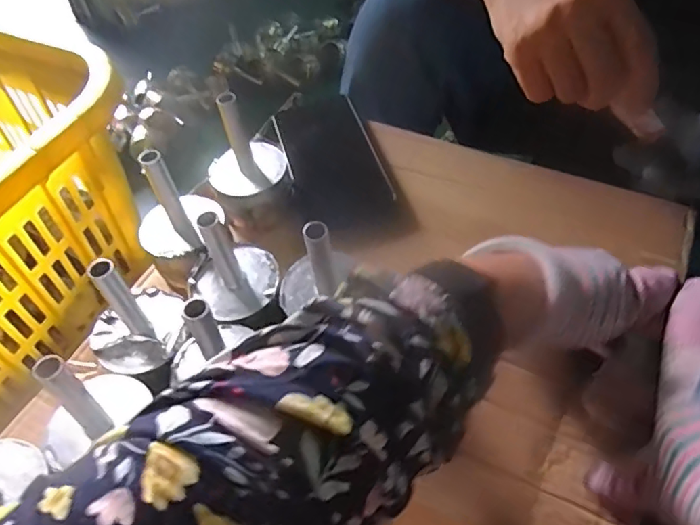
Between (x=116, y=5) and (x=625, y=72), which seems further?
(x=116, y=5)

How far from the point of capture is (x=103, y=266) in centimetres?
30.2

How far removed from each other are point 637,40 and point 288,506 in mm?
326

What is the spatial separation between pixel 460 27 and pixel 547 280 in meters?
0.32

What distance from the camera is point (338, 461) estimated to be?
184 millimetres

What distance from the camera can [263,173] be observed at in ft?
1.39

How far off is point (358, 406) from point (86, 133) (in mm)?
421

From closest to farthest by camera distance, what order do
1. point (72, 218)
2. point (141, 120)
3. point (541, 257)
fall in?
point (541, 257) → point (72, 218) → point (141, 120)

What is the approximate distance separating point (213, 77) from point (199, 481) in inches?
40.86

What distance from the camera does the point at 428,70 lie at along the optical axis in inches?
20.51

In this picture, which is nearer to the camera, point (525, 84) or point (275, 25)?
point (525, 84)

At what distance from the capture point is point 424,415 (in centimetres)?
20.7

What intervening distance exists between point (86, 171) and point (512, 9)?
413 millimetres

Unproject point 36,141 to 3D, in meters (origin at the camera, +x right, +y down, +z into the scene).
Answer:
(-0.271, -0.105, 0.469)

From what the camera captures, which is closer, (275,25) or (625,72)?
(625,72)

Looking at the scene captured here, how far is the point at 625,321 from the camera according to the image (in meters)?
0.28

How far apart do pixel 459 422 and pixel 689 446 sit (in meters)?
0.11

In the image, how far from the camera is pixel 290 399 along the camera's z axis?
18.2 cm

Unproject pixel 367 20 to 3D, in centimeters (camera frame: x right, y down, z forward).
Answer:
(1.6, -22.3, 50.0)

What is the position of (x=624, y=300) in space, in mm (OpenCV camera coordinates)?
(139, 19, 276)

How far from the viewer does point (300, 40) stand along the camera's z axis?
118.3 centimetres

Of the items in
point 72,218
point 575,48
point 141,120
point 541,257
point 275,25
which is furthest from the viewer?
point 275,25

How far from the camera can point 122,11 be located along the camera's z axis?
1.28 m
